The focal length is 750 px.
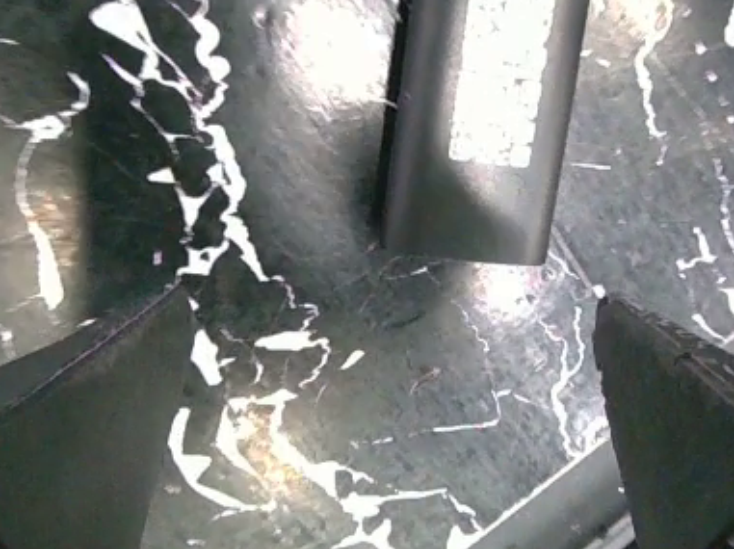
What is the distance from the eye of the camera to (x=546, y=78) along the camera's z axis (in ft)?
0.516

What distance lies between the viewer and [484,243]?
0.550 feet

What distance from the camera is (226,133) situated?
0.164 m

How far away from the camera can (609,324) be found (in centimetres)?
14.0

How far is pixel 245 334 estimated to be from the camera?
178 mm

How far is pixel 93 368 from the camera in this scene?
4.15 inches

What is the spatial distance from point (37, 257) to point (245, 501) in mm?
77

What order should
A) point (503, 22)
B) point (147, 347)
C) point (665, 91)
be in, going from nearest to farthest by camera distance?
point (147, 347) < point (503, 22) < point (665, 91)

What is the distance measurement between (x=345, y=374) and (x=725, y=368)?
0.330ft

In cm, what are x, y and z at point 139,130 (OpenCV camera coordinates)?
(-4.9, -3.1, 16.1)

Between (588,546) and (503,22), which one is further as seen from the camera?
(588,546)

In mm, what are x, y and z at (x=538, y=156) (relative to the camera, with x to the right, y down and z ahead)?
(38, -26, 162)

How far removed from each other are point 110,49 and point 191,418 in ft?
0.282

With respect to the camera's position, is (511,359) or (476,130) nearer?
(476,130)

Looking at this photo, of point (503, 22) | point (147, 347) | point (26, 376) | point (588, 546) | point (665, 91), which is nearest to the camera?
point (26, 376)

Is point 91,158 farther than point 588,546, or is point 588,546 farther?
point 588,546

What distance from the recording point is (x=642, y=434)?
0.401ft

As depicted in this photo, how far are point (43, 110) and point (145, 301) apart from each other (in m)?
0.054

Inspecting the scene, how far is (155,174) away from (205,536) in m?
0.090

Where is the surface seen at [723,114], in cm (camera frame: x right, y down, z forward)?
(9.1, -4.1, 18.5)

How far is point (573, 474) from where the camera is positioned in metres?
0.221

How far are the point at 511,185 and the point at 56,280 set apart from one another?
0.102 metres

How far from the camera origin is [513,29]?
154 mm
